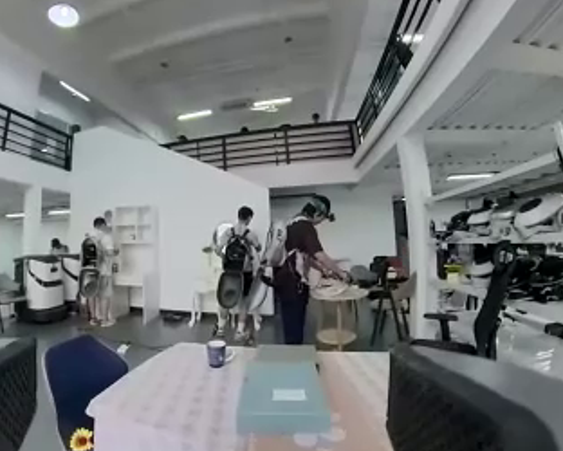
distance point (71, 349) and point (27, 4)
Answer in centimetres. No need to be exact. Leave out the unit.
649
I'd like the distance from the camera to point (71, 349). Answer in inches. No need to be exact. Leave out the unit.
35
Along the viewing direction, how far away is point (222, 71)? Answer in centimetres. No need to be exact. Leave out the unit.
689
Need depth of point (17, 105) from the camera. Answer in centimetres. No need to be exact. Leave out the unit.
313
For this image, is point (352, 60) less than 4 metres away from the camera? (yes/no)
No.
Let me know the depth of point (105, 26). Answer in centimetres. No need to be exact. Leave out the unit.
435
